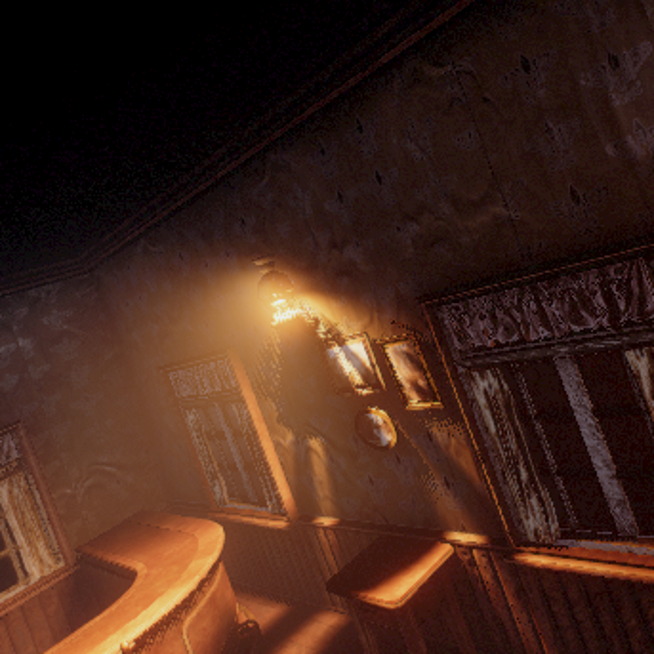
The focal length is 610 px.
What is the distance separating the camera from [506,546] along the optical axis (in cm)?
387

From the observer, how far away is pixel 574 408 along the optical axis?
3153mm

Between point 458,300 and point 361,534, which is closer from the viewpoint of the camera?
point 458,300

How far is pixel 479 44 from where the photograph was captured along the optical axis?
9.10ft

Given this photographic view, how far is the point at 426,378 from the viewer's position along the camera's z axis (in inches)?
153

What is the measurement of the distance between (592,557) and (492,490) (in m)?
0.64

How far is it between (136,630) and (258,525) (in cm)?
158

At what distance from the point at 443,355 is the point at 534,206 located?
111cm

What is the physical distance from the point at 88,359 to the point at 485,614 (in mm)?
5281

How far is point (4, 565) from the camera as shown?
12.0 m

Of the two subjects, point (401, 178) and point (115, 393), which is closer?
point (401, 178)

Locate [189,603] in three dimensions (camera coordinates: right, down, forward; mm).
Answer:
(-968, 2011, 5204)

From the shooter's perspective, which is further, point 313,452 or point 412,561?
point 313,452

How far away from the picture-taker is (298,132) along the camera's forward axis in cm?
405

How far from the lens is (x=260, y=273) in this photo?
4.99 metres

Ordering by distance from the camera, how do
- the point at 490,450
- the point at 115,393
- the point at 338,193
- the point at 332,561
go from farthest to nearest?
the point at 115,393 → the point at 332,561 → the point at 338,193 → the point at 490,450

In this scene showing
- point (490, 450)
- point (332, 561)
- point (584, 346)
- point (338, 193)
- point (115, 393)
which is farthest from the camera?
point (115, 393)

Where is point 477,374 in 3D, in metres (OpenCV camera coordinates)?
(0.88, 0.26, 3.52)

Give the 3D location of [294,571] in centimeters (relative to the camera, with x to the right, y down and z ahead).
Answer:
(-24, 218, 616)

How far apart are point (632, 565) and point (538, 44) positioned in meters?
2.64

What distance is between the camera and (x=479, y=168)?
3045 mm

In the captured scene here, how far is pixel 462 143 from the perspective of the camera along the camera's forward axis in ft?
10.1

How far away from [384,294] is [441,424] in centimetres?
90
